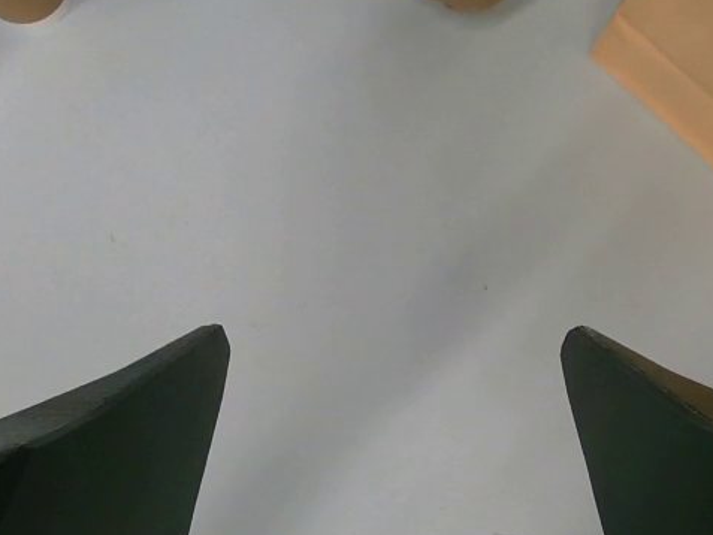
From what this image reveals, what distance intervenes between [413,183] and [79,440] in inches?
13.70

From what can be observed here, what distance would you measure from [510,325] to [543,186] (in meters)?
0.101

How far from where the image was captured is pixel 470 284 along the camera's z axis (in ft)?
1.323

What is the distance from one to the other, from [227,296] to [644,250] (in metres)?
0.294

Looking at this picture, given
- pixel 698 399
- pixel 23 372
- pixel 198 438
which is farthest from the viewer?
pixel 23 372

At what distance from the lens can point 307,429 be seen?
40.5cm

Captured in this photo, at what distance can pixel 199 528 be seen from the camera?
0.407m

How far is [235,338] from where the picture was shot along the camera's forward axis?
415 mm

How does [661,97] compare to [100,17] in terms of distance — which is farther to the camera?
[100,17]

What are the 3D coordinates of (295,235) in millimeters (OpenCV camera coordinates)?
(-42, -23, 417)

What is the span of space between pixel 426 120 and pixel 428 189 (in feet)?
0.164

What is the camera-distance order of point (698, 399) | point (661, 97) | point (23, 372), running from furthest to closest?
point (23, 372) > point (661, 97) > point (698, 399)

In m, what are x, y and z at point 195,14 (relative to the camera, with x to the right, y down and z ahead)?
(-0.118, -0.186, 0.438)

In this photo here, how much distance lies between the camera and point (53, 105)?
442mm

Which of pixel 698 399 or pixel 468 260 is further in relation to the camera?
pixel 468 260

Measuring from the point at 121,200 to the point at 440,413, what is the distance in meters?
0.272

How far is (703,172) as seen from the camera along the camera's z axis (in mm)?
395

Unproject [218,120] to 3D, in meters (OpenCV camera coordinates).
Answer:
(-0.098, -0.106, 0.429)

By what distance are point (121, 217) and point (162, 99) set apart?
90mm

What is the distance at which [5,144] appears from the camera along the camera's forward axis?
1.454ft

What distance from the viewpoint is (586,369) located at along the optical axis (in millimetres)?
129

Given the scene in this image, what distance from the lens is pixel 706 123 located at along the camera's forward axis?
36.2cm

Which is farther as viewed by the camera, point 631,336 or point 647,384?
point 631,336
